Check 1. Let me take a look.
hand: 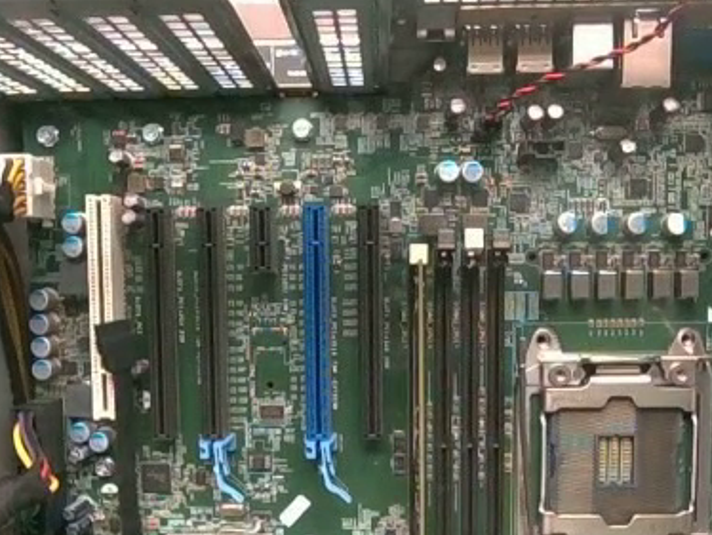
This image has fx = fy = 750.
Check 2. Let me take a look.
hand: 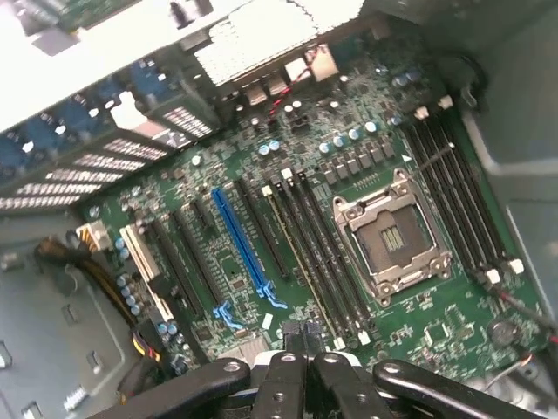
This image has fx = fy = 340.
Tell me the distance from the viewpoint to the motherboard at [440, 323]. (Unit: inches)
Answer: 11.6 inches
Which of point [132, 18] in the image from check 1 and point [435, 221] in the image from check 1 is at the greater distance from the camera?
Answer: point [435, 221] in the image from check 1
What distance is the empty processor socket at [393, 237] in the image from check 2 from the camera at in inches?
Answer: 11.4 inches
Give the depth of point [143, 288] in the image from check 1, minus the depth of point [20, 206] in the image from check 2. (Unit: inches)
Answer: 2.7 inches
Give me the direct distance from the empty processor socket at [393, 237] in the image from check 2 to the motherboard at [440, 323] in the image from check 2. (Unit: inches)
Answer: 3.4 inches
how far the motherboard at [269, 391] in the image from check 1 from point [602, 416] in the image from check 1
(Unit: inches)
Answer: 5.2 inches
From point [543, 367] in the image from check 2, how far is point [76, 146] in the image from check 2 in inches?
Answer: 16.4 inches
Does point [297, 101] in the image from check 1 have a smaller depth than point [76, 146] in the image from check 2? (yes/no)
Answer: no
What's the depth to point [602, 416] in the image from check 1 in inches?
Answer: 11.3 inches
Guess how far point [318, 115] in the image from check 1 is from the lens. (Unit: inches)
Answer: 11.7 inches
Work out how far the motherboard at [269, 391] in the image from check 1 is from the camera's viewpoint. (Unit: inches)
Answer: 11.7 inches
